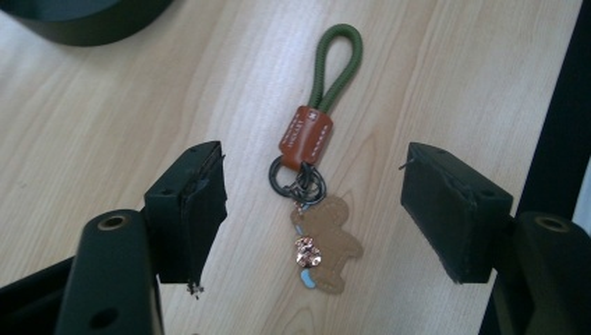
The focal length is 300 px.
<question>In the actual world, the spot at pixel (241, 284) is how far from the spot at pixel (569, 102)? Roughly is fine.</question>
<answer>Approximately 0.24 metres.</answer>
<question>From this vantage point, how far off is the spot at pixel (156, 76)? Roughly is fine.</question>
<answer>That's 0.21 metres.</answer>
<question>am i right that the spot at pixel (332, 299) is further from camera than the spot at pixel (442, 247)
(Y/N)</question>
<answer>Y</answer>
